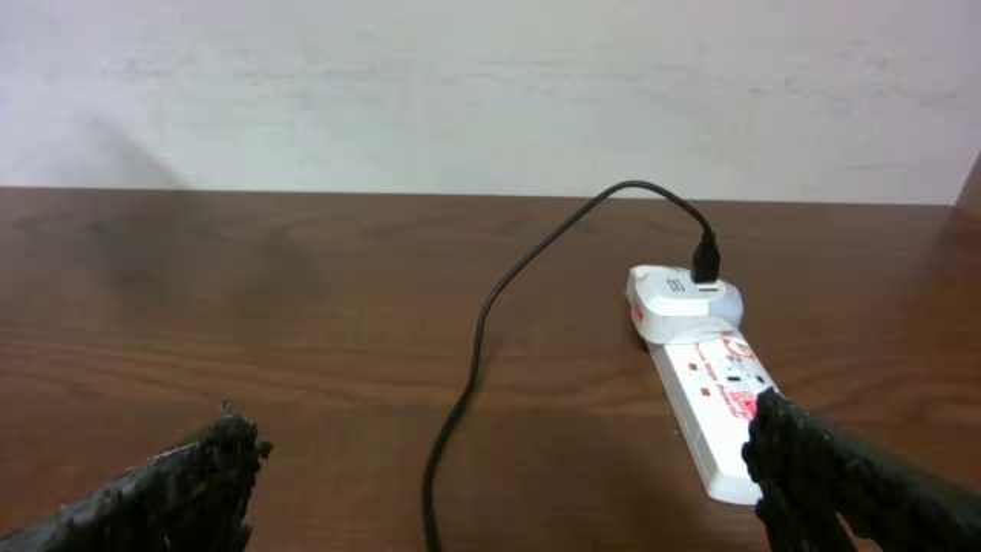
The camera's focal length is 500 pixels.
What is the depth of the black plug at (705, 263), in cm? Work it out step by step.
Physical size: about 3.4 cm
Opposite edges: (705, 233), (705, 282)
Size in pixels = 282 - 233 = 49 px
Depth = focal length * physical size / size in pixels = 500 * 3.4 / 49 = 34.7 cm
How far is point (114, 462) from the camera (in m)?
0.285
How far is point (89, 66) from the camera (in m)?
0.551
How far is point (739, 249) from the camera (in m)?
0.505
